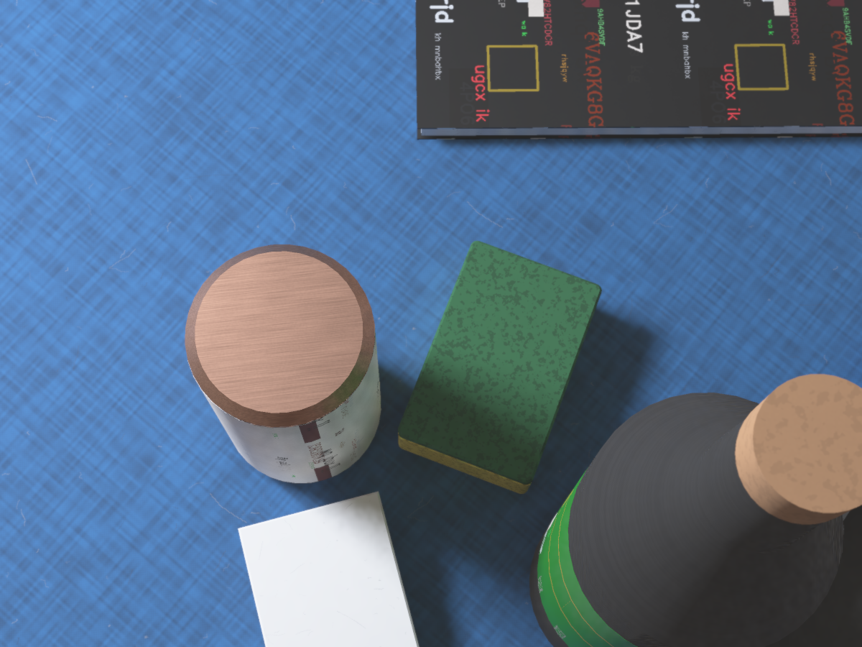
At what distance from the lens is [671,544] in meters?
0.38

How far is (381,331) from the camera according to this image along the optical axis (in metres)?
0.62

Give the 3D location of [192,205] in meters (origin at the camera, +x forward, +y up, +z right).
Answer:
(0.637, 0.052, -0.106)

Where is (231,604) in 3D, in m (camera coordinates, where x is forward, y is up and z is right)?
(0.589, -0.115, -0.082)

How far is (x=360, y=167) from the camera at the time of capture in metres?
0.64

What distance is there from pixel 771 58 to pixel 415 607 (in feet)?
0.95

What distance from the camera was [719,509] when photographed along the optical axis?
345 millimetres

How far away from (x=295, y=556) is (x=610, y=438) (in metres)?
0.19

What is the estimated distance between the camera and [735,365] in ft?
2.04

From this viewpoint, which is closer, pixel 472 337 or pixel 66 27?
pixel 472 337

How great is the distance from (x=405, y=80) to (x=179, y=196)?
11.5 centimetres

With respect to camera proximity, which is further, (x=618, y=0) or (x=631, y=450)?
(x=618, y=0)

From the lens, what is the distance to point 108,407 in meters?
0.61

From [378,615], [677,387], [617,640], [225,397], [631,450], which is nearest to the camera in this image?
[631,450]

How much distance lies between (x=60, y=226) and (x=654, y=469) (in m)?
0.34

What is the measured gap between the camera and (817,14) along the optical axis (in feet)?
2.14

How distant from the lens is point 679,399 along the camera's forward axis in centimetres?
42.0
